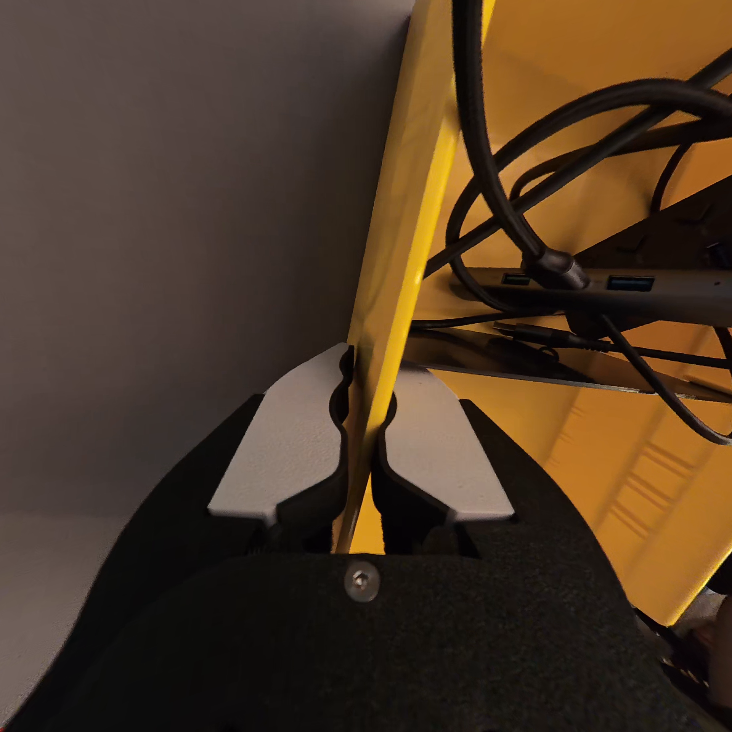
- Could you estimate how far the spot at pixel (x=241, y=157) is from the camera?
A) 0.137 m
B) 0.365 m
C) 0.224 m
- A
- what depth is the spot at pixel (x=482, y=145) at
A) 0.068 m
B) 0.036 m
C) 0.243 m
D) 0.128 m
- A
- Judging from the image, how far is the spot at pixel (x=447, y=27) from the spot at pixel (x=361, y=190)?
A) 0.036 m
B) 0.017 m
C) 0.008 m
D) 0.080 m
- D
